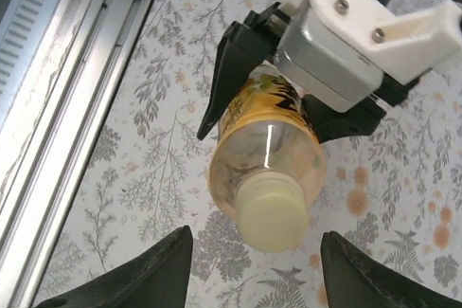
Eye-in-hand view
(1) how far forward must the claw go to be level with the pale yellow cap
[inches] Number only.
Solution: 0.5
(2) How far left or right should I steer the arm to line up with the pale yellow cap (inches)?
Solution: right by 0.2
